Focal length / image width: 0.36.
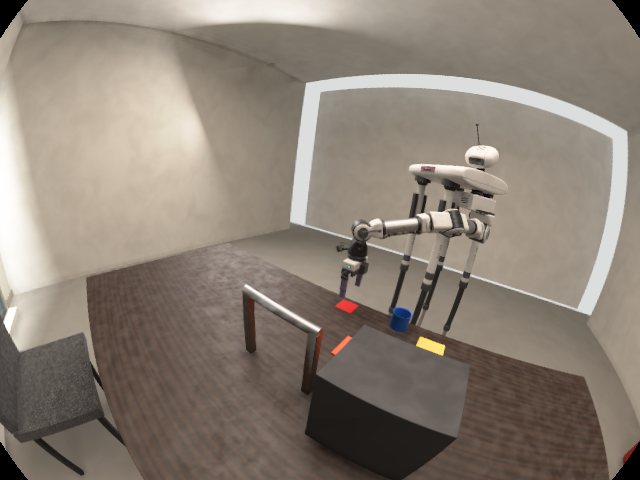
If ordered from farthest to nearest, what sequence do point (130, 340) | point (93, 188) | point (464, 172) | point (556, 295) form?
point (556, 295)
point (93, 188)
point (464, 172)
point (130, 340)

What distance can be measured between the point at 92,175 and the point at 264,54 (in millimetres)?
3021

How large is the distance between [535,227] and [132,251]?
6.09m

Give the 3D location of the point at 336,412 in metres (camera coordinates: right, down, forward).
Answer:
(0.025, 0.262, 0.277)

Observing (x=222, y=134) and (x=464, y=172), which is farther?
(x=222, y=134)

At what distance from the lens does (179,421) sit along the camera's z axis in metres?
0.30

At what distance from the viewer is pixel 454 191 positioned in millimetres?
1031

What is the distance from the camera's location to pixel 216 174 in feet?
10.21

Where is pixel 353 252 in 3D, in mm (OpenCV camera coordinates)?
(112, 42, 758)

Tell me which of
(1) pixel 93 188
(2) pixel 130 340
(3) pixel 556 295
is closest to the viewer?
(2) pixel 130 340

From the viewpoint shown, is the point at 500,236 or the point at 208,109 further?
the point at 500,236

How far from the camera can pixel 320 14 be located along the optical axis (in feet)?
5.44

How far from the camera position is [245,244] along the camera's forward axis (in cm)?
362.1

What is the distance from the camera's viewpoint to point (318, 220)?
5.16 m

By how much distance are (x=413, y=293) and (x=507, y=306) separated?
1.52m

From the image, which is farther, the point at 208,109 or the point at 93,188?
the point at 208,109

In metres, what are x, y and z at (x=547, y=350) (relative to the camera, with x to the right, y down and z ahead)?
(2.499, 1.214, 1.380)

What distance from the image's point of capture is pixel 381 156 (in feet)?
13.26

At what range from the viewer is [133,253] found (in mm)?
2307

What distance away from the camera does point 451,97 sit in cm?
300.9

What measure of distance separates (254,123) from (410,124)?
2.77 meters

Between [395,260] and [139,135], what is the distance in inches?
167.12

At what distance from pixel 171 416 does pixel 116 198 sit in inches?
112.49
